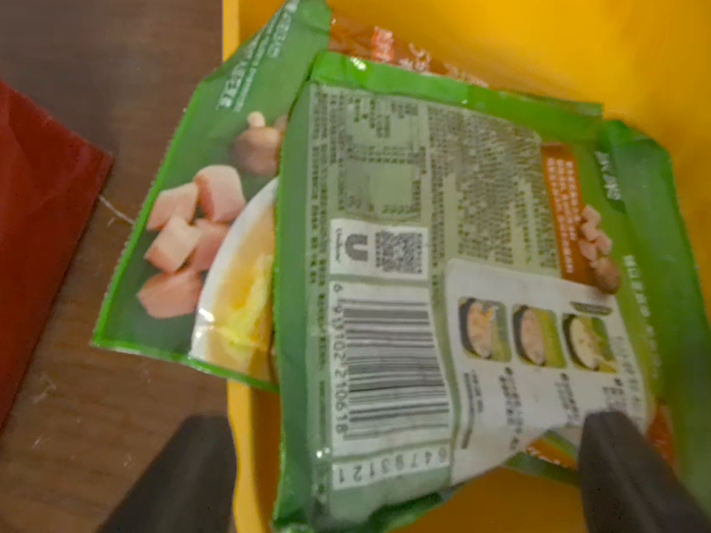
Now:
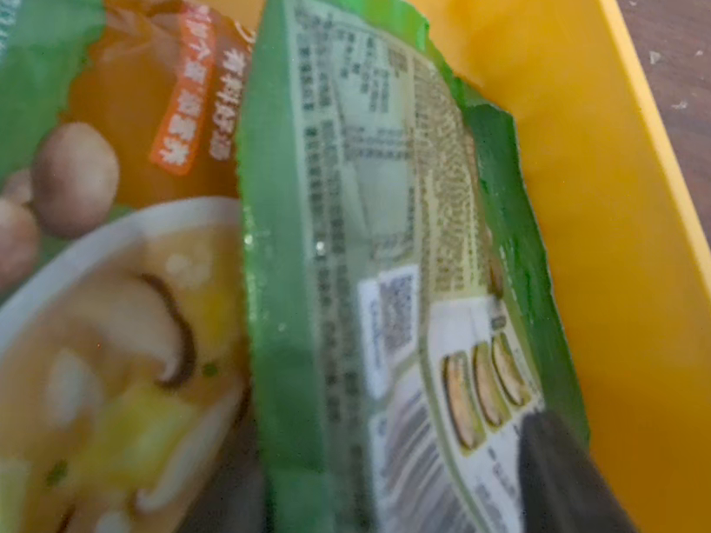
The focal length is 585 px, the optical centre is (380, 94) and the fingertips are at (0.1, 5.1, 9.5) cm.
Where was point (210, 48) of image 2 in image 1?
[390, 56]
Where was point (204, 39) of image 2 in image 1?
[386, 51]
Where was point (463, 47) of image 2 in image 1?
[630, 62]
